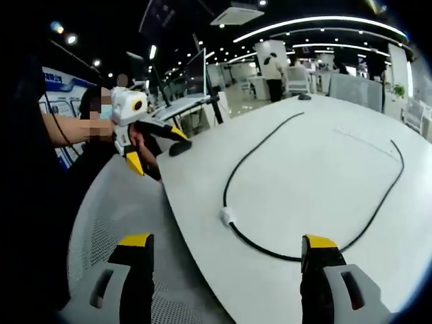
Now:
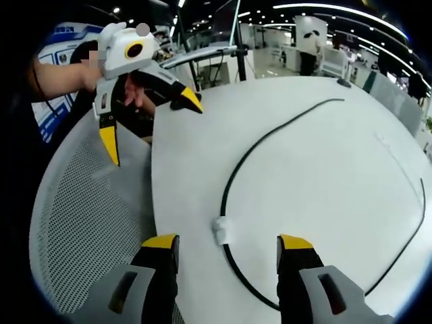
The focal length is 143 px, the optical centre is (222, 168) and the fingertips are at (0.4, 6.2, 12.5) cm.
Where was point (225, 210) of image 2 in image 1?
[226, 202]
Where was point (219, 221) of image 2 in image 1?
[224, 209]
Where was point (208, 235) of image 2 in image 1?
[219, 221]
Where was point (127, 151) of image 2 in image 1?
[144, 190]
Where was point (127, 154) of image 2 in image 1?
[144, 193]
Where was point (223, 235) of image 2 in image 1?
[228, 217]
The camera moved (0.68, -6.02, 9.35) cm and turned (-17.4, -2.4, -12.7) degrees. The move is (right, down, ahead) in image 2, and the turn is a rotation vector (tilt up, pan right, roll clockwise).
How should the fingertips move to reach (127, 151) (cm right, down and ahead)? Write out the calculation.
In image 1: (144, 190)
Lens distortion: too large to triangulate
Depth by eye ≈ 24.0 cm
Right of the camera ≈ -19.0 cm
Down from the camera ≈ -3.3 cm
From the fingertips = (right, down, depth) - fingertips = (-19.0, -3.3, 24.0) - (0.4, 6.2, 12.5) = (-19.4, -9.5, 11.5) cm
If I closed now, would that point be between the fingertips? no
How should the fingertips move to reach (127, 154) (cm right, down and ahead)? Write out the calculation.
In image 1: (144, 193)
Lens distortion: too large to triangulate
Depth by eye ≈ 23.6 cm
Right of the camera ≈ -18.8 cm
Down from the camera ≈ -2.6 cm
From the fingertips = (right, down, depth) - fingertips = (-18.8, -2.6, 23.6) - (0.4, 6.2, 12.5) = (-19.2, -8.8, 11.1) cm
If I closed now, would that point be between the fingertips? no
